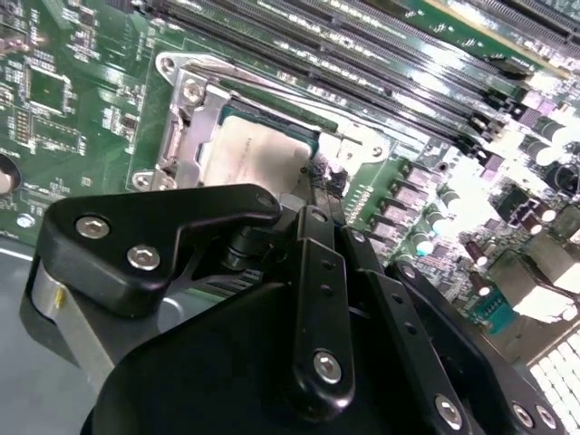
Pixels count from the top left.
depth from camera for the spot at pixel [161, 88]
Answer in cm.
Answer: 14.7 cm
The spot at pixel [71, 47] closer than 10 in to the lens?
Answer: yes
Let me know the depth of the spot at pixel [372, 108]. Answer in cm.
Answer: 14.8 cm
